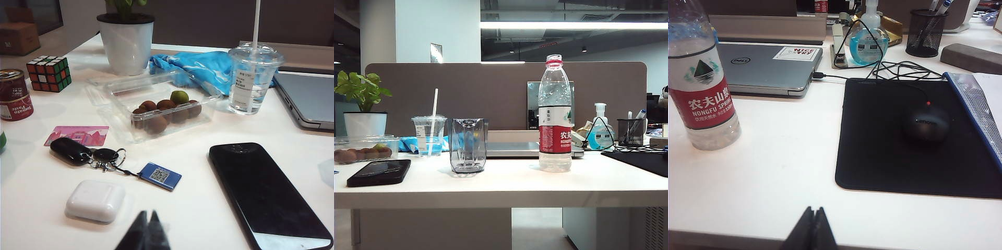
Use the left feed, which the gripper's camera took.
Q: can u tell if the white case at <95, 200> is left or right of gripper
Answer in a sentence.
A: Measured against the claw, the white case at <95, 200> lies left.
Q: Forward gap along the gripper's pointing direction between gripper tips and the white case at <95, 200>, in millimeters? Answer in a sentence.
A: Only counting the approach direction, the white case at <95, 200> is forward of the fingertip plane by 113 millimeters.
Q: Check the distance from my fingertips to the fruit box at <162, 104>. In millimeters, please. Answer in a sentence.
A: The gap from the gripper tips to the fruit box at <162, 104> is around 331 millimeters.
